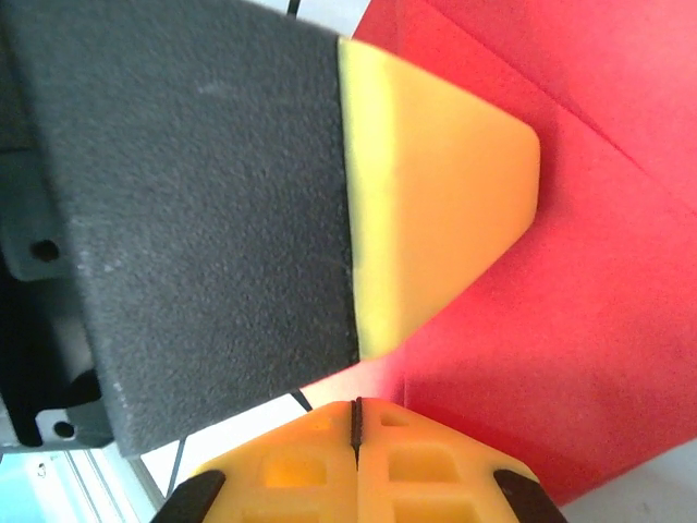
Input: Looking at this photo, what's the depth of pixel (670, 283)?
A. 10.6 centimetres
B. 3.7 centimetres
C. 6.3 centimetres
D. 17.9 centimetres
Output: C.
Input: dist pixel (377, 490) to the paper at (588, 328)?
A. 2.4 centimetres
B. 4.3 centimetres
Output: B.
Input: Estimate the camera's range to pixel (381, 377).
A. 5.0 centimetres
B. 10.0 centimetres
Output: B.
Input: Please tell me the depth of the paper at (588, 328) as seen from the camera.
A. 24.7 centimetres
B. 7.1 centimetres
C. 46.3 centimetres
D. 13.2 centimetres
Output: B.
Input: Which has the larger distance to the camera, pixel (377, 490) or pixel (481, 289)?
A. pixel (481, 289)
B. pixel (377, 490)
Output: A.
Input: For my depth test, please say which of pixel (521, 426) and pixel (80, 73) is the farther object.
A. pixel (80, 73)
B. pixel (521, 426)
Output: B.
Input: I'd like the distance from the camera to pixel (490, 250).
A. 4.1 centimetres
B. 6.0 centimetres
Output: B.
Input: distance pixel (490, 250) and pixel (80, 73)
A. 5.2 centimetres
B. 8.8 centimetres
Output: A.
